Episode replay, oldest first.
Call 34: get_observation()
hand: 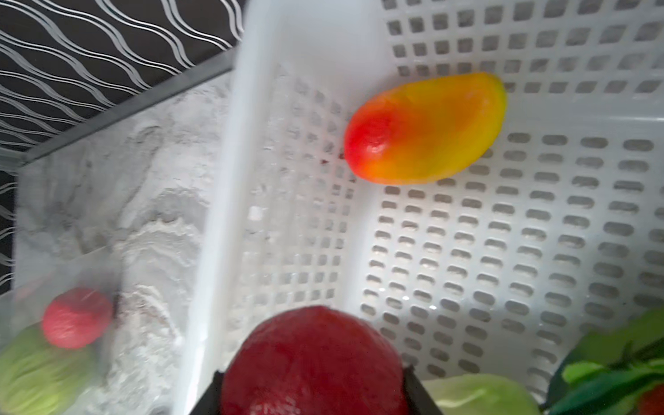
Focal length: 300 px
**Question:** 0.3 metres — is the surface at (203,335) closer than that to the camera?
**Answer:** Yes

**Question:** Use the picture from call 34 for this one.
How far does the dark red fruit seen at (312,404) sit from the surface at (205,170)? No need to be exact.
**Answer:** My estimate is 0.26 metres.

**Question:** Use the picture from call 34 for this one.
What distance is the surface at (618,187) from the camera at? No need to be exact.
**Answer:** 0.15 metres or so.

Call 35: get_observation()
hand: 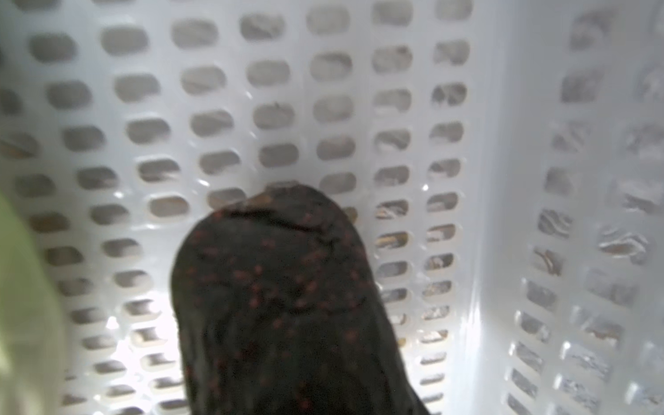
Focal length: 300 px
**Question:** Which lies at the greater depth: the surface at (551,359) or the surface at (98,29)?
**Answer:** The surface at (551,359) lies farther out.

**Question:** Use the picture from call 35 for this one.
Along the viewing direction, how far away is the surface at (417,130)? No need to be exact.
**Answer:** 0.08 metres from the camera.

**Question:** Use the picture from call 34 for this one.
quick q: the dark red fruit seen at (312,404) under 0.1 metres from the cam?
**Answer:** Yes

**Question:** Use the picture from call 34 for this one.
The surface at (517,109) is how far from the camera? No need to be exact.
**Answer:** The camera is 0.17 metres from the surface at (517,109).

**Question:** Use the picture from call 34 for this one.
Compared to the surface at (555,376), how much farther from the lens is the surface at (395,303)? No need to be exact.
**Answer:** The surface at (395,303) is 0.05 metres farther back.

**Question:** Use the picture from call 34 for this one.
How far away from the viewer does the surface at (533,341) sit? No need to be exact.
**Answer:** That's 0.16 metres.

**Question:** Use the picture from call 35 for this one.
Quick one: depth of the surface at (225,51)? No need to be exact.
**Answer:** Roughly 0.07 metres.

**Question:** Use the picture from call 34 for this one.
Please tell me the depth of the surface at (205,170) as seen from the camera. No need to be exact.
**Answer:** Depth: 0.29 metres.

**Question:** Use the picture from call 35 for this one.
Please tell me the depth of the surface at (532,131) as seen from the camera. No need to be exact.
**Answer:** Roughly 0.08 metres.

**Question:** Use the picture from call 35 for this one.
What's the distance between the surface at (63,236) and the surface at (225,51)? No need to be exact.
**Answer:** Straight line: 0.06 metres.

